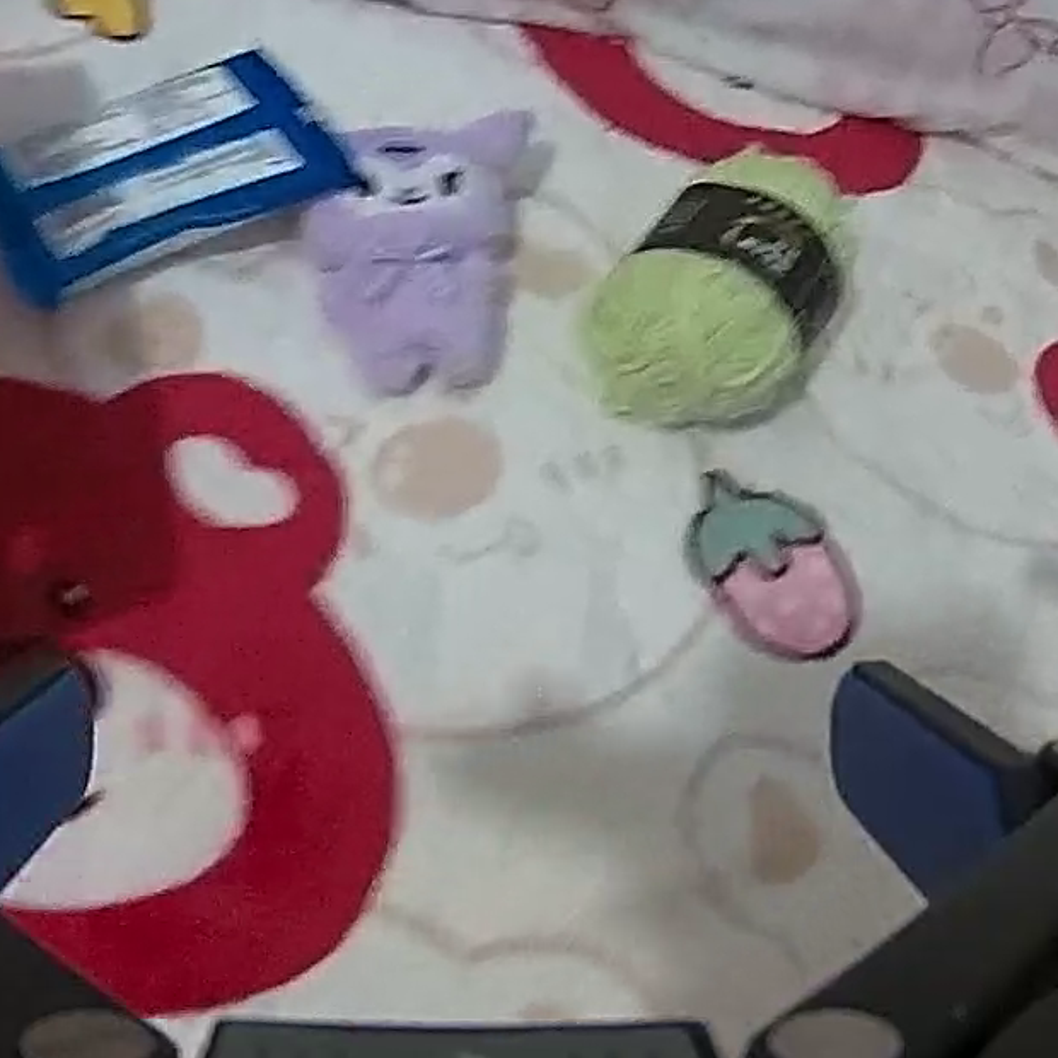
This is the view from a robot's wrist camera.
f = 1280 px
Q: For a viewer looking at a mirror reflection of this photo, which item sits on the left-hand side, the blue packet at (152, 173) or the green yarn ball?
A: the green yarn ball
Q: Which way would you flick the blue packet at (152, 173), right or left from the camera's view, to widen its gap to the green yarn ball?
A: left
